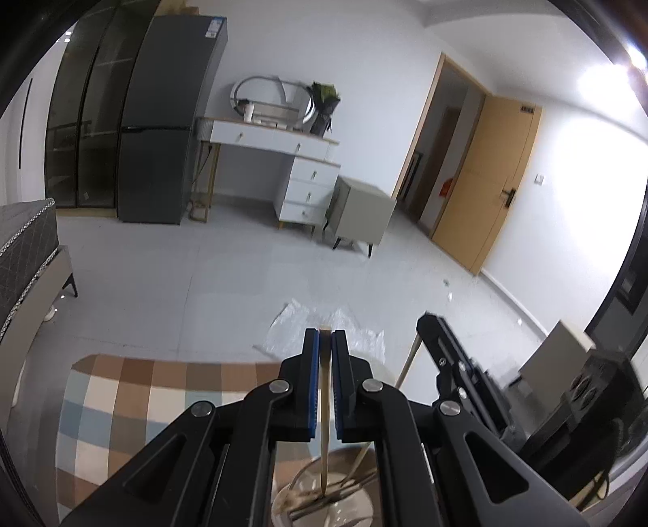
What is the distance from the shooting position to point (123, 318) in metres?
0.733

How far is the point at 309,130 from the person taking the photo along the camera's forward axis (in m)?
1.722

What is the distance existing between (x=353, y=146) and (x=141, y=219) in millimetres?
1734

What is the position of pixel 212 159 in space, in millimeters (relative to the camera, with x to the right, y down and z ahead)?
(-842, -887, 1623)

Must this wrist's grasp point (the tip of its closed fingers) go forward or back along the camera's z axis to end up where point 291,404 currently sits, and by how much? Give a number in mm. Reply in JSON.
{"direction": "back", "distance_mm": 54}

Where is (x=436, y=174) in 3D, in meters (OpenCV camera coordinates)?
(1.729, -1.550, 3.316)

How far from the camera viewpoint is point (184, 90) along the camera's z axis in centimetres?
93.7

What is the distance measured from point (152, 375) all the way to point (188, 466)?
389mm

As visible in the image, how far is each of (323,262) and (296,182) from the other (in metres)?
0.572

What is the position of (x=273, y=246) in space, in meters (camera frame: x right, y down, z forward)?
(-0.313, -0.189, 1.563)

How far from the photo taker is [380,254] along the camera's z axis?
6.469 ft

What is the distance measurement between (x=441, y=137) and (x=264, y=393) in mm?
4251

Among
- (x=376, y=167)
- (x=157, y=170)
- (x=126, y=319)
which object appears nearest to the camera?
(x=126, y=319)

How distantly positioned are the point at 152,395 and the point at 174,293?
77.2 centimetres

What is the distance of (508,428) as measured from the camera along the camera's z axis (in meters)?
0.112

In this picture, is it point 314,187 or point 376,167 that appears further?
point 376,167

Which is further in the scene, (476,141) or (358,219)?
(476,141)

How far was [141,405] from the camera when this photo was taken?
0.269 m

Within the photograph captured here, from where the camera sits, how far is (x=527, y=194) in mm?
1751

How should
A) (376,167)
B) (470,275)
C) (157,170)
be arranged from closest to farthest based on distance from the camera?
(157,170) → (376,167) → (470,275)

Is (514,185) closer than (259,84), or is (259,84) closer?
(259,84)

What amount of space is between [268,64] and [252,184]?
103.8 cm

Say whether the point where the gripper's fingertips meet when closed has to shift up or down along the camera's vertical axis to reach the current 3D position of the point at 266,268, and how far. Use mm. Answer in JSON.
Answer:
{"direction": "up", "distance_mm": 77}

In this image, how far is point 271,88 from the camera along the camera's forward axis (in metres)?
1.451

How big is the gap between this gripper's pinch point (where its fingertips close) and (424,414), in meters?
0.071

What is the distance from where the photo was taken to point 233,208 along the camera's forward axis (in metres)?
1.887

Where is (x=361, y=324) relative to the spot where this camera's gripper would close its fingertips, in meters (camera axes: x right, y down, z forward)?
(0.183, 0.193, 1.032)
